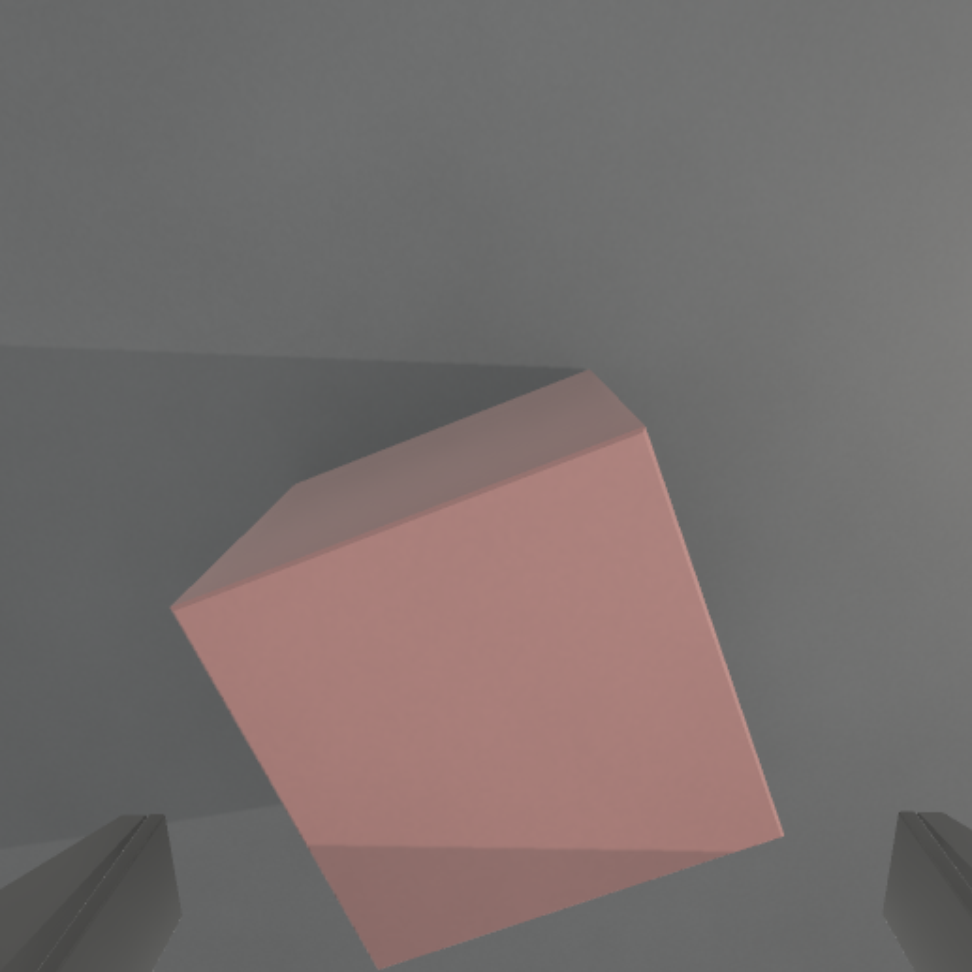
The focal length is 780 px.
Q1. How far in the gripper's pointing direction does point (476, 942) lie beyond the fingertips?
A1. around 0.030 metres

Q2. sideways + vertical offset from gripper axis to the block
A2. left by 0.004 metres; up by 0.029 metres

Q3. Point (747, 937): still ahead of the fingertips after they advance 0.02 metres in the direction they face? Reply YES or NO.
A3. YES

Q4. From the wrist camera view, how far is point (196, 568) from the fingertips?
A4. around 0.059 metres

